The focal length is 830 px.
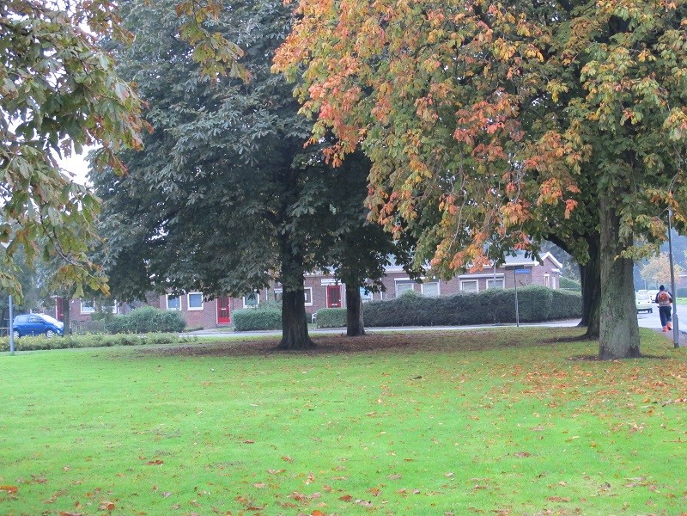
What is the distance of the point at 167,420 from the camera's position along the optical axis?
12.2 metres

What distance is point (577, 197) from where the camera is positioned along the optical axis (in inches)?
710

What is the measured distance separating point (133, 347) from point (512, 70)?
24950mm

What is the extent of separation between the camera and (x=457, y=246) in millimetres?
16781

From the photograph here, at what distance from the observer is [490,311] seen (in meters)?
48.8

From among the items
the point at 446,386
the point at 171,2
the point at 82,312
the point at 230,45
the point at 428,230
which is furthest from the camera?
the point at 82,312

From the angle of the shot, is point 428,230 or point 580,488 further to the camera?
point 428,230

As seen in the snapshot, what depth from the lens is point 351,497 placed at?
25.4 feet

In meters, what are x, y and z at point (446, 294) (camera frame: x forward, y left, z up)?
(53.25, -6.58, -2.34)

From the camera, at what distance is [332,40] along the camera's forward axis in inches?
711

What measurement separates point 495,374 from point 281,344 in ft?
42.5

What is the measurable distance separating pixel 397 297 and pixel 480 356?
3156cm

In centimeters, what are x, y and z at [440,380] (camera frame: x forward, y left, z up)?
(1602, -188, -236)

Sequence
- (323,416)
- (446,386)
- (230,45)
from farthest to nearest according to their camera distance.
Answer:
(446,386), (323,416), (230,45)

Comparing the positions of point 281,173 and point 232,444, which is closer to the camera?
point 232,444

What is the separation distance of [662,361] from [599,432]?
8.23m

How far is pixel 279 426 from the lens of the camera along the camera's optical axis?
11.4 metres

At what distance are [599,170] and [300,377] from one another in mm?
7498

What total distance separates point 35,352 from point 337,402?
24.3 metres

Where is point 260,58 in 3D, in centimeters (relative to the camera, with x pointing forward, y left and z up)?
(2442, 244, 584)

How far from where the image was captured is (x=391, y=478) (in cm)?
838

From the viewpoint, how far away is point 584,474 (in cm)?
833

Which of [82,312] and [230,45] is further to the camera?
[82,312]
